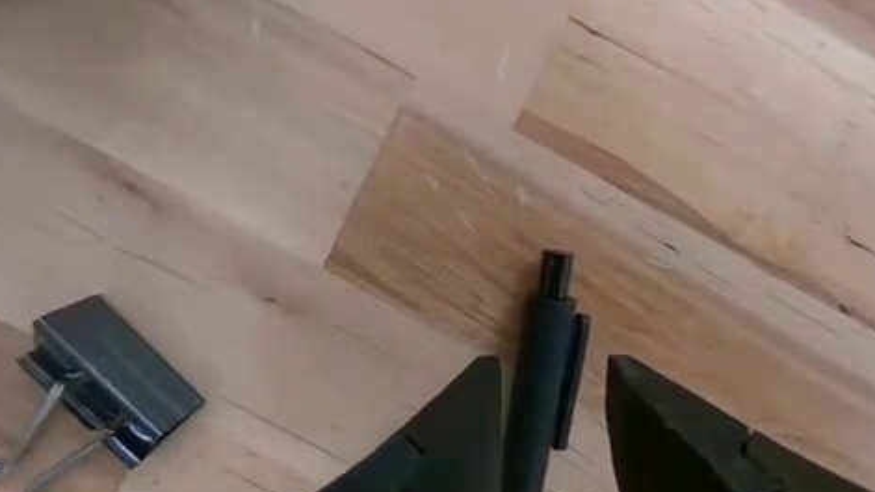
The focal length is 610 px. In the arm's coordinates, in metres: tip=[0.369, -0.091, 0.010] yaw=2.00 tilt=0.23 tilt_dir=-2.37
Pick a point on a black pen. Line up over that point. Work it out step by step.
Black pen: at (547, 366)
Going straight down, the gripper lands at: (563, 357)
Offset right in the image ≈ -0.003 m
Offset up in the image ≈ -0.002 m
Image right, in the arm's axes = (cos(yaw), sin(yaw)) = (cos(2.00), sin(2.00)) = (-0.416, 0.909)
Image up, in the arm's axes = (-sin(yaw), cos(yaw)) = (-0.909, -0.416)
Move = offset right × image right + offset up × image up = -0.003 × (-0.416, 0.909) + (-0.002) × (-0.909, -0.416) = (0.003, -0.002) m
New position = tip + move = (0.369, -0.091) + (0.003, -0.002) = (0.372, -0.093) m
Distance to move = √(0.003² + (-0.002)²) = 0.004 m
Lined up to begin with (within 0.02 m)? 0.004 < 0.02, so yes
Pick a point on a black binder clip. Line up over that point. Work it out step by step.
Black binder clip: at (95, 401)
Going straight down, the gripper lands at: (563, 357)
Offset right in the image ≈ -0.095 m
Offset up in the image ≈ -0.009 m
Image right, in the arm's axes = (cos(yaw), sin(yaw)) = (cos(2.00), sin(2.00)) = (-0.416, 0.909)
Image up, in the arm's axes = (-sin(yaw), cos(yaw)) = (-0.909, -0.416)
Move = offset right × image right + offset up × image up = -0.095 × (-0.416, 0.909) + (-0.009) × (-0.909, -0.416) = (0.048, -0.083) m
New position = tip + move = (0.369, -0.091) + (0.048, -0.083) = (0.417, -0.174) m
Distance to move = √(0.048² + (-0.083)²) = 0.096 m
Lined up to begin with (within 0.02 m)? 0.096 ≥ 0.02, so no
